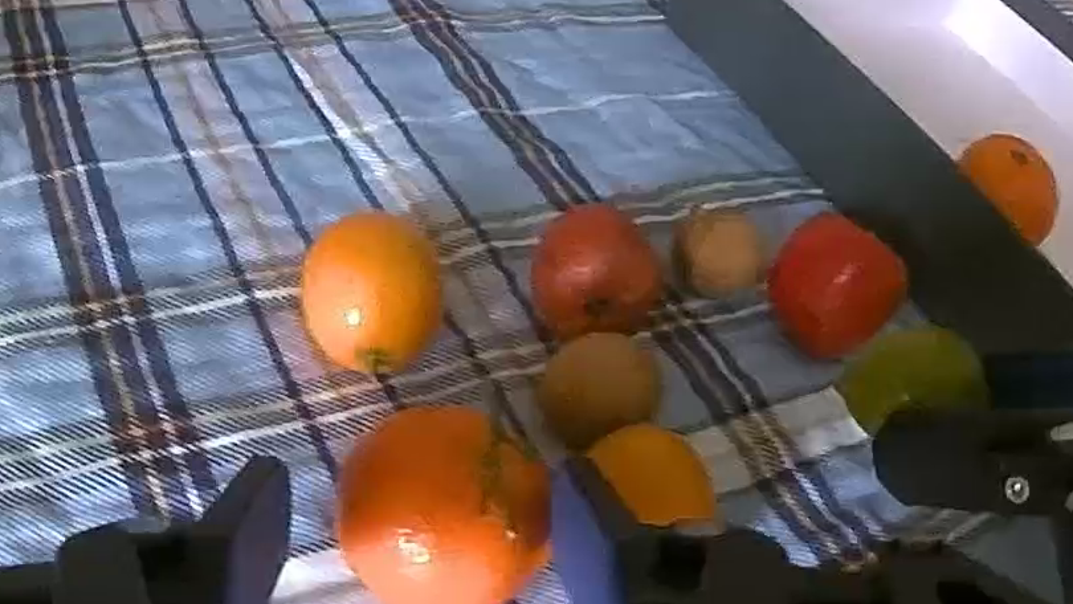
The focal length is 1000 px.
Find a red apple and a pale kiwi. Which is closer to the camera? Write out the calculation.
Red apple: pixel (595, 272), depth: about 21.6 cm
Pale kiwi: pixel (718, 252), depth: about 23.9 cm
Depths: 21.6 < 23.9
Answer: red apple
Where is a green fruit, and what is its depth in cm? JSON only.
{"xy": [910, 371], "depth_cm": 18.1}
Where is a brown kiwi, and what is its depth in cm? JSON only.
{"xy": [599, 388], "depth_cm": 19.8}
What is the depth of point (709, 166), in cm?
28.9
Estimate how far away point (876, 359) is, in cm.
18.6
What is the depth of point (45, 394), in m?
0.193
